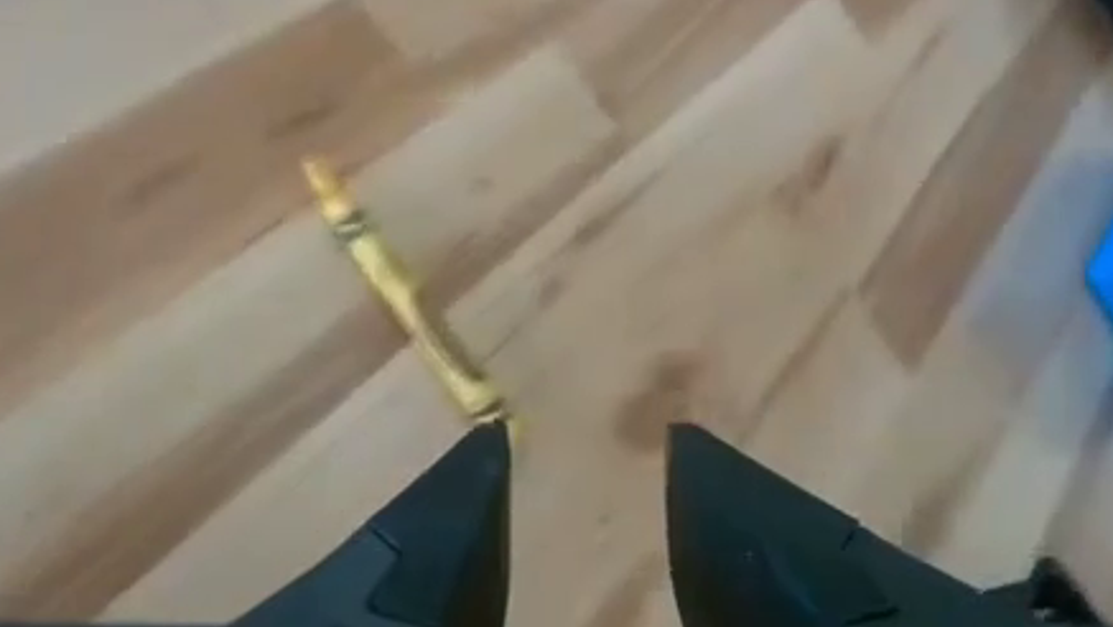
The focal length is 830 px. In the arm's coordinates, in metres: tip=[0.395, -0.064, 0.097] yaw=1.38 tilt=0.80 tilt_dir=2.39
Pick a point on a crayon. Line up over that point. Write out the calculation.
Crayon: at (393, 291)
Spot straight below the gripper: (349, 520)
Offset right in the image ≈ 0.006 m
Offset up in the image ≈ 0.058 m
Image right, in the arm's axes = (cos(yaw), sin(yaw)) = (cos(1.38), sin(1.38)) = (0.190, 0.982)
Image up, in the arm's axes = (-sin(yaw), cos(yaw)) = (-0.982, 0.190)
Move = offset right × image right + offset up × image up = 0.006 × (0.190, 0.982) + 0.058 × (-0.982, 0.190) = (-0.056, 0.017) m
Target = tip + move = (0.395, -0.064) + (-0.056, 0.017) = (0.339, -0.047) m
Length of the move = √((-0.056)² + 0.017²) = 0.059 m
Lined up already (within 0.02 m)? 0.059 ≥ 0.02, so no
